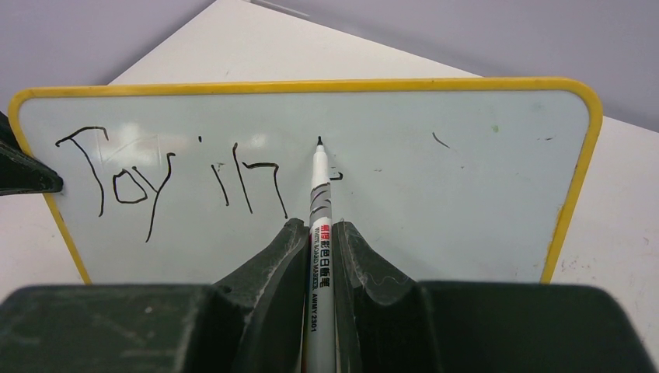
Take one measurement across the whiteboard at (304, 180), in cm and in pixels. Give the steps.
Physical span ~ 32.7 cm
Edge pixels: (65, 181), (582, 180)
Span in the image = sqrt((582 - 65)**2 + (181 - 180)**2) = 517 px
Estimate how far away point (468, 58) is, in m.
0.539
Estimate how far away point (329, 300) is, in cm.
10.9
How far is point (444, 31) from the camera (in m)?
0.528
